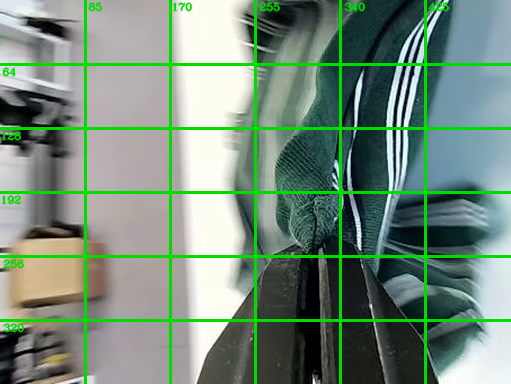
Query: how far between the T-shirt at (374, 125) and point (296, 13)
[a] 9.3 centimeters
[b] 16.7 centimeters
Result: [b]
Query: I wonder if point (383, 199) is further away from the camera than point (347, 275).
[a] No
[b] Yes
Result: [b]
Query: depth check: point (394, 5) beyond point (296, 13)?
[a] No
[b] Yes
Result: [a]
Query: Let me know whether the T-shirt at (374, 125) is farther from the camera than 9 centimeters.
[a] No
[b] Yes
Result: [b]
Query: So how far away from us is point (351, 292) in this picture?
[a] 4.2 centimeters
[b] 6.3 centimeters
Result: [b]
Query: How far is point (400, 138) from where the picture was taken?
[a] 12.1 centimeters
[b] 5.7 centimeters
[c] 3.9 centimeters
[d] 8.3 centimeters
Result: [a]
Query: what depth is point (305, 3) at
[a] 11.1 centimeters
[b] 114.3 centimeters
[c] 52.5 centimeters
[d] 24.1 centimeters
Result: [d]
